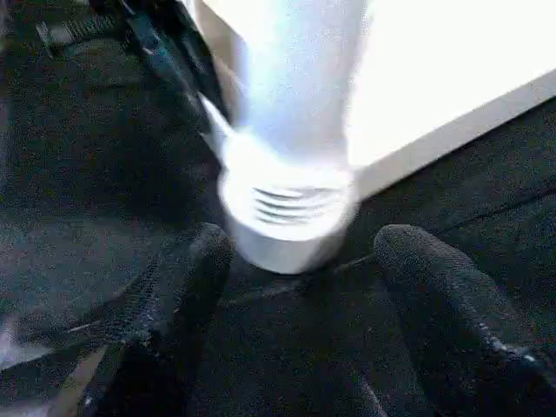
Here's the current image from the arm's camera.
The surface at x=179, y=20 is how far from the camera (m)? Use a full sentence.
The camera is separated from the surface at x=179, y=20 by 0.188 m.
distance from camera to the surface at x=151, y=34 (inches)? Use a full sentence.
Looking through the camera, the surface at x=151, y=34 is about 7.3 in away.
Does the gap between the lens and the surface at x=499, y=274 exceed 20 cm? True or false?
false
